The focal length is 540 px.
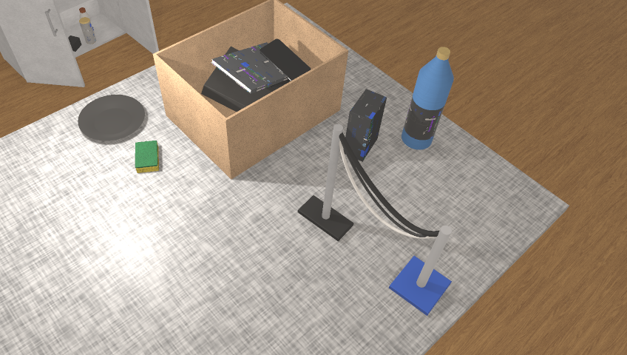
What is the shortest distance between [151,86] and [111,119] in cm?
16.9

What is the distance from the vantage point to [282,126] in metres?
1.425

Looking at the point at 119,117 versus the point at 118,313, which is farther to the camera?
the point at 119,117

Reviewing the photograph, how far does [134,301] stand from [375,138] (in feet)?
2.469

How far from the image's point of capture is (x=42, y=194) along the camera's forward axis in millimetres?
1345

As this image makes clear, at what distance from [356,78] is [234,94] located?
0.454m

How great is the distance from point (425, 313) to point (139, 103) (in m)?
0.958

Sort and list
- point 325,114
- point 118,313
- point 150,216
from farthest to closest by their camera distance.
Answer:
point 325,114 > point 150,216 > point 118,313

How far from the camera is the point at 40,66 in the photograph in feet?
8.368

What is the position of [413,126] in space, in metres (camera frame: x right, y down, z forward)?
(0.270, -0.136, 1.459)

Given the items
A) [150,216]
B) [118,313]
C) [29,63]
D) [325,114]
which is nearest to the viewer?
[118,313]

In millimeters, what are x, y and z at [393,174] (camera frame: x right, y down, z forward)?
(216, -9, 1456)

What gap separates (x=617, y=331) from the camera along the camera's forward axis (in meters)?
2.023

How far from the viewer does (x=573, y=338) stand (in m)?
1.996

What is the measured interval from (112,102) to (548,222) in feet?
4.025

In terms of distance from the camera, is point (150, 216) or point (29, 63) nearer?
point (150, 216)

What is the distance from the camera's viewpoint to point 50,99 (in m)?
2.577

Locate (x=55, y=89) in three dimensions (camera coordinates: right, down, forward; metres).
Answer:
(-1.250, -0.428, 2.621)

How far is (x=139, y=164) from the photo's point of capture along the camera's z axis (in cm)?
138.9

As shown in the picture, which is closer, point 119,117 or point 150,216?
point 150,216

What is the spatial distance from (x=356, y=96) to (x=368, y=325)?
2.372 feet

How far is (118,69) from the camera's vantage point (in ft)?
8.965

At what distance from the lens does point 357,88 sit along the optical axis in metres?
1.656
